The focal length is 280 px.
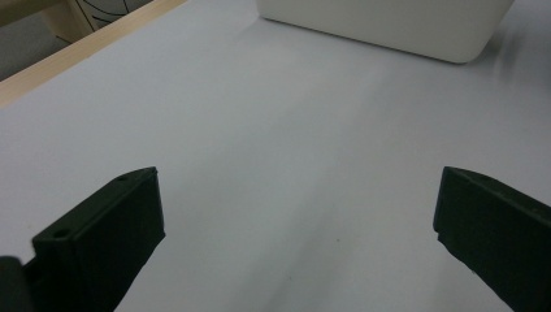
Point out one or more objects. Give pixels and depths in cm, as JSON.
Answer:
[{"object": "bin", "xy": [391, 26], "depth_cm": 29.5}]

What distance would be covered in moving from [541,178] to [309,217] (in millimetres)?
177

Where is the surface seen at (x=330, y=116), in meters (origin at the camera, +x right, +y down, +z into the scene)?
(0.051, -0.037, 0.262)

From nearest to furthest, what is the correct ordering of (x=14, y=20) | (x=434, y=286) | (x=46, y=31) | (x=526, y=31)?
(x=434, y=286) < (x=526, y=31) < (x=14, y=20) < (x=46, y=31)

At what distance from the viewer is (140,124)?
0.268m

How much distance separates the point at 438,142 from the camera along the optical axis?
0.237 metres

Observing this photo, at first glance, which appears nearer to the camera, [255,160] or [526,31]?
[255,160]

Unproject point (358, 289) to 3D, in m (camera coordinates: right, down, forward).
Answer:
(0.050, 0.080, 0.169)

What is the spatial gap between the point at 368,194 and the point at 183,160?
5.94 inches

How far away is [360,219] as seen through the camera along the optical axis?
7.77 inches

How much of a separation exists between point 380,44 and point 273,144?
183mm

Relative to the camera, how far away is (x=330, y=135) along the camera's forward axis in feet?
0.809

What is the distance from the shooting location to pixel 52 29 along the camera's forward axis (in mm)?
1732

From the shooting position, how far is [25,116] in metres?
0.281

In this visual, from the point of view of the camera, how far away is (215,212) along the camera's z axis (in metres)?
0.206

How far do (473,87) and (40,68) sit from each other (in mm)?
518

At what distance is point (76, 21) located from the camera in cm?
150.6

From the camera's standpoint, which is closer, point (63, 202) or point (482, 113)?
point (63, 202)
